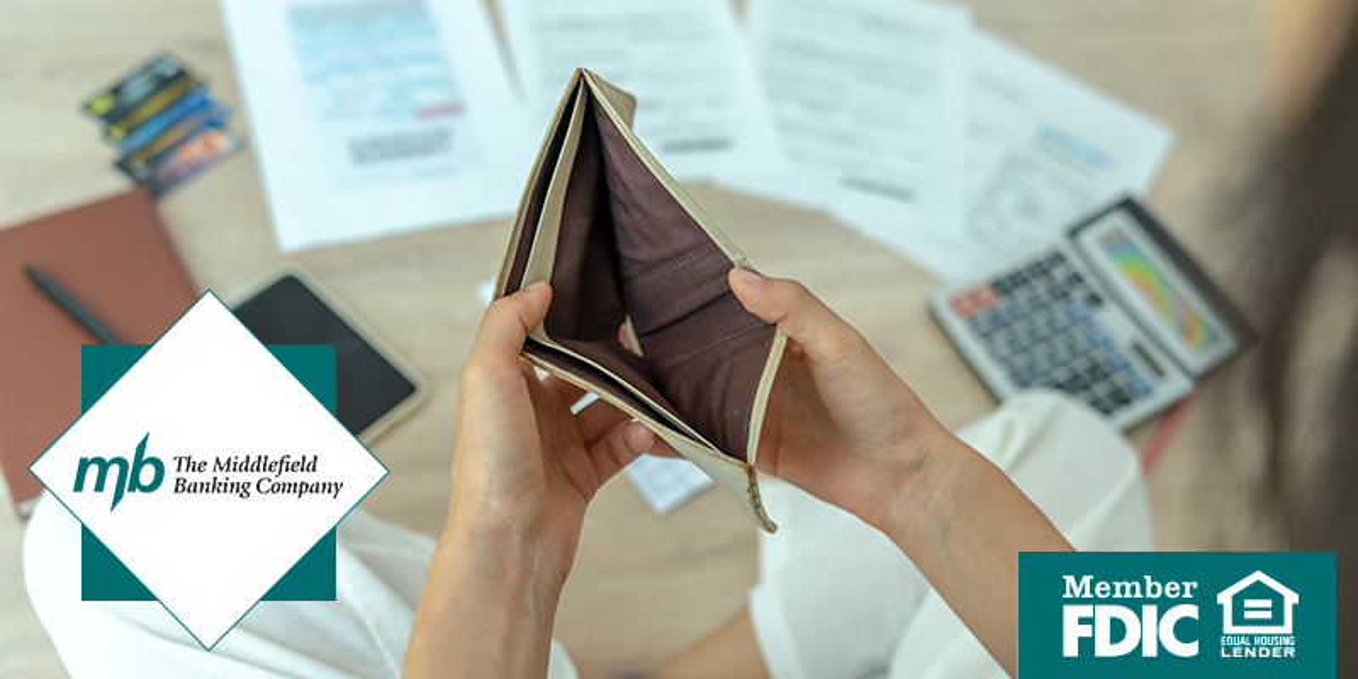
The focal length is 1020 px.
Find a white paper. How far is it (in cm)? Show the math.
Pixel: (1038, 162)
Edge pixels: (922, 263), (1109, 97)
Apparent size = √((1109 - 922)² + (263 - 97)²) = 250 px
True size ≈ 19.7 cm
Depth = focal length · true size / apparent size = 1020 · 19.7 / 250 = 80.4 cm
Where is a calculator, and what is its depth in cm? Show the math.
Pixel: (1095, 318)
Edge pixels: (936, 318), (1241, 318)
Apparent size = 1241 - 936 = 305 px
True size ≈ 21.0 cm
Depth = focal length · true size / apparent size = 1020 · 21.0 / 305 = 70.2 cm
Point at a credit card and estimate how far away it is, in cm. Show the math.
Pixel: (185, 158)
Edge pixels: (136, 180), (238, 134)
Apparent size = √((238 - 136)² + (180 - 134)²) = 112 px
True size ≈ 7.5 cm
Depth = focal length · true size / apparent size = 1020 · 7.5 / 112 = 68.3 cm
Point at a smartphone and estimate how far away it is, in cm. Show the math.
Pixel: (353, 348)
Edge pixels: (260, 282), (408, 413)
Apparent size = √((408 - 260)² + (413 - 282)²) = 198 px
True size ≈ 12.3 cm
Depth = focal length · true size / apparent size = 1020 · 12.3 / 198 = 63.4 cm
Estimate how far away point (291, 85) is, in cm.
71.6
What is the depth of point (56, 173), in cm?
66.2
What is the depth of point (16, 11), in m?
0.703
